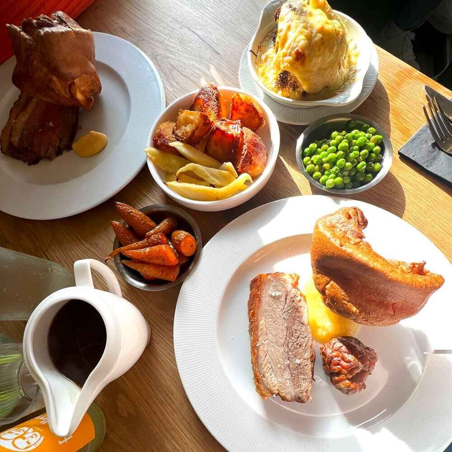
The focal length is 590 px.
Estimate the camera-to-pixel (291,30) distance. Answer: 584 mm.
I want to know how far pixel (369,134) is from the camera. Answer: 604 mm.
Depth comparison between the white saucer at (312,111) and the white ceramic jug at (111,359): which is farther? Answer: The white saucer.
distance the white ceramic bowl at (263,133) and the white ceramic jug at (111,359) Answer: 285 mm.
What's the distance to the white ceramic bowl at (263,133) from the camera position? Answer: 631 mm.
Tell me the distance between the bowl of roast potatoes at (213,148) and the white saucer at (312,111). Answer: 122 mm.
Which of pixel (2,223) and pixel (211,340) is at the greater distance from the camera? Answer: Pixel (2,223).
